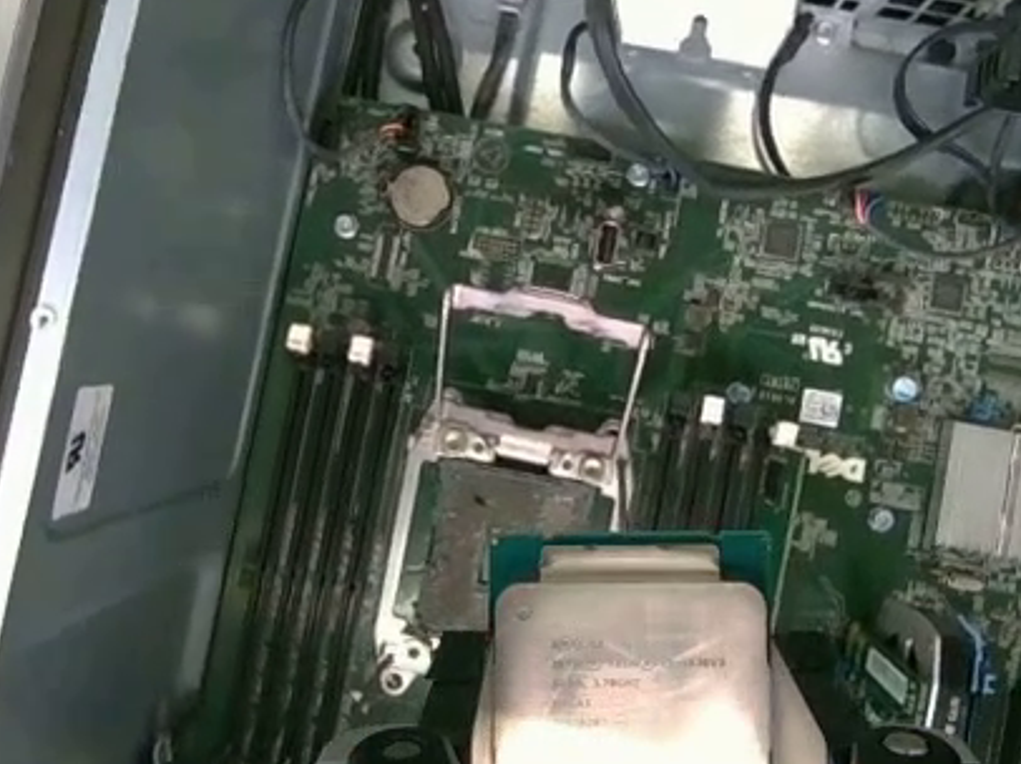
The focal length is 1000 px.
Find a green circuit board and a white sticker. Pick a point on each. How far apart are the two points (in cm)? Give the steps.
Green circuit board: at (821, 355), depth ≈ 33.4 cm
White sticker: at (89, 423), depth ≈ 22.8 cm
Difference in the image plane ≈ 19.4 cm
Depth difference = 33.4 - 22.8 = 10.6 cm
Straight-line distance = √(difference in the image plane² + depth difference²) = √(19.4² + 10.6²) = 22.1 cm
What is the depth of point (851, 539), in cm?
33.0
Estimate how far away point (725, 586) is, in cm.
15.9
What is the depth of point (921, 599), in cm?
32.8
